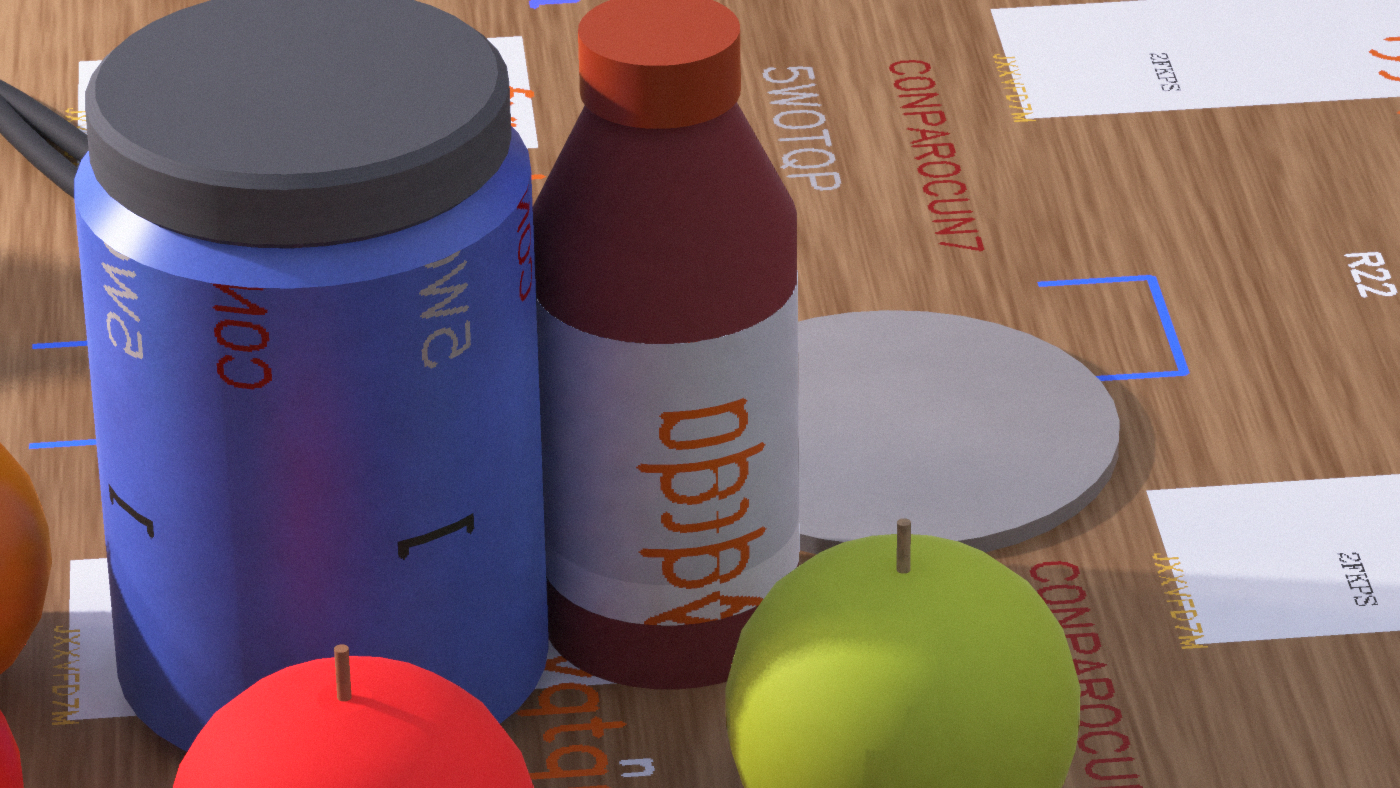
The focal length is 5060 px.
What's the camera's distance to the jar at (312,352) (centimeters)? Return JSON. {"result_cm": 90.0}
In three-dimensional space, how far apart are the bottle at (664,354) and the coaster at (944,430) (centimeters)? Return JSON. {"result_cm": 12.7}
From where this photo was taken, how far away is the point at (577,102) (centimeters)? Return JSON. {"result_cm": 118.9}
